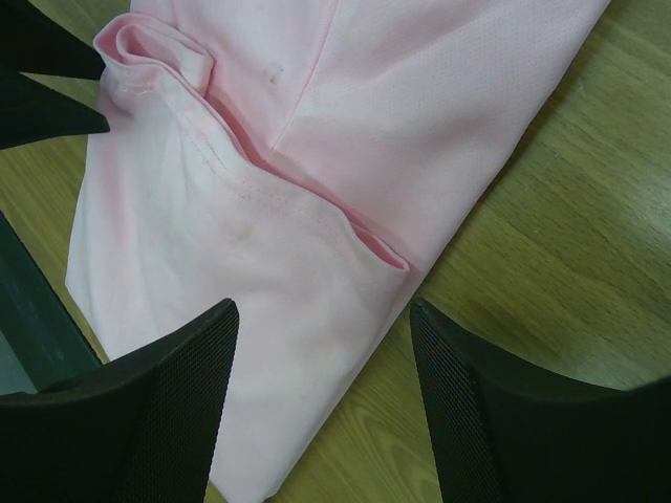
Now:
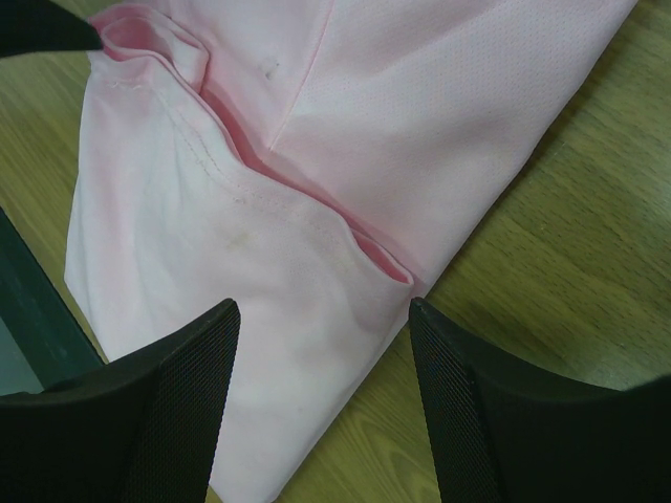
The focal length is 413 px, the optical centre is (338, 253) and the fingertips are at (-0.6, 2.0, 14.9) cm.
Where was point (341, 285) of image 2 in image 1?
[341, 274]
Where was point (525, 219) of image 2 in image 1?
[521, 223]
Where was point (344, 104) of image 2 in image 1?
[344, 105]
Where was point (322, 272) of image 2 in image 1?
[323, 264]
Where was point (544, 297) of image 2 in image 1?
[538, 295]
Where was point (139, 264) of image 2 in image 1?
[143, 263]
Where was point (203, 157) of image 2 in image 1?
[210, 157]
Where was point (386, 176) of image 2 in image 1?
[384, 173]
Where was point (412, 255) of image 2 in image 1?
[407, 244]
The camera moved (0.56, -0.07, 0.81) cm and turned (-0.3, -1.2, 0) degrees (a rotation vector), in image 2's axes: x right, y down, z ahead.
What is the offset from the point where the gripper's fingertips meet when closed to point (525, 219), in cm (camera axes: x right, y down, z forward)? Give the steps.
Match in image 1: (521, 223)
Lens distortion: small
With the camera's turn undone = (521, 223) rotated by (0.3, 1.2, 0) degrees = (532, 221)
Disparity in x = 532 - 525 = 7 px, too small to triangulate
Estimated depth ≈ 14.8 cm
Right of the camera = (x - centre x) × depth / focal length = (525 - 338) × 14.8 / 413 = 6.7 cm
Down from the camera = (y - centre y) × depth / focal length = (219 - 253) × 14.8 / 413 = -1.2 cm
Offset = (right, down, depth) - fingertips = (6.7, -1.2, 14.8) - (-0.6, 2.0, 14.9) = (7.3, -3.2, -0.1) cm
Would the fingertips close on that exact spot? no
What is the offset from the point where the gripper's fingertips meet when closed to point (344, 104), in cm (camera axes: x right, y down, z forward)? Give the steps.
Match in image 1: (344, 105)
Lens distortion: small
With the camera's turn undone = (344, 105) rotated by (0.3, 1.2, 0) degrees = (353, 102)
Disparity in x = 353 - 344 = 9 px, too small to triangulate
Estimated depth ≈ 15.9 cm
Right of the camera = (x - centre x) × depth / focal length = (344 - 338) × 15.9 / 413 = 0.2 cm
Down from the camera = (y - centre y) × depth / focal length = (104 - 253) × 15.9 / 413 = -5.7 cm
Offset = (right, down, depth) - fingertips = (0.2, -5.7, 15.9) - (-0.6, 2.0, 14.9) = (0.8, -7.7, 1.0) cm
Would the fingertips close on that exact spot? no
